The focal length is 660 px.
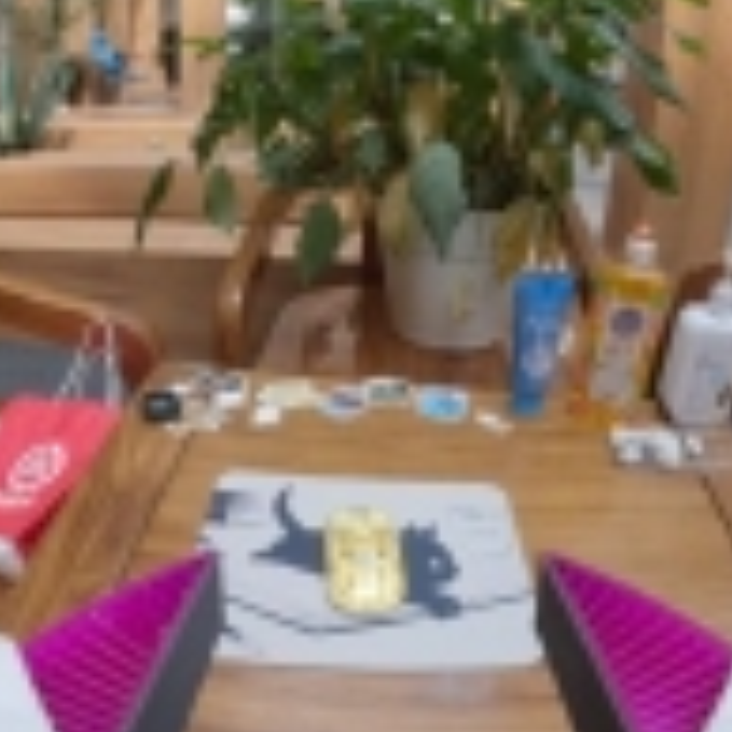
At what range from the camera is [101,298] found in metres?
1.738

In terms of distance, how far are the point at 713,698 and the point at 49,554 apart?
1.638ft

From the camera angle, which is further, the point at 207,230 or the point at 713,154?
the point at 207,230

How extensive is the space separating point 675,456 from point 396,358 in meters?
0.588

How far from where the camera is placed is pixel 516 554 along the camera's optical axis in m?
0.512

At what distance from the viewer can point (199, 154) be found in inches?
45.83

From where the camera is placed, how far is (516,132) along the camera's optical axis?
969 mm

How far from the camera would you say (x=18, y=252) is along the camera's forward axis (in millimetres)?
1694

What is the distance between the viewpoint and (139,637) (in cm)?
11.9

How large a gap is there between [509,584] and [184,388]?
408 millimetres

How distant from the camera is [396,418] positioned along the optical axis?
0.686 m

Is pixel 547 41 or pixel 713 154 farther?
pixel 713 154

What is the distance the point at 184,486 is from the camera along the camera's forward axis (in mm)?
566

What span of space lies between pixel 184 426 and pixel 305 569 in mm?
228

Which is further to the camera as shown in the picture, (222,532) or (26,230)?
(26,230)

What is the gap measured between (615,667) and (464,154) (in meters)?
1.036

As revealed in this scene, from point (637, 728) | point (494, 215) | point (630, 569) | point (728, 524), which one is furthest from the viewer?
point (494, 215)

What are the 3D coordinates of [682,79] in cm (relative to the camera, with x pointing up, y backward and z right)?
(73.2, -145.2, 82.2)

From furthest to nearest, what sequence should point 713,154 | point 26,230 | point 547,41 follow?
point 26,230
point 713,154
point 547,41

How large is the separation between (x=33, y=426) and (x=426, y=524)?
1.860ft

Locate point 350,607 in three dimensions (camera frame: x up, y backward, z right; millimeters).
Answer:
(-172, -450, -11)

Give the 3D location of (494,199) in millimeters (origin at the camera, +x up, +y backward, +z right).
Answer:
(273, -1055, 212)

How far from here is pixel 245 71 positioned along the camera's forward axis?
1072mm
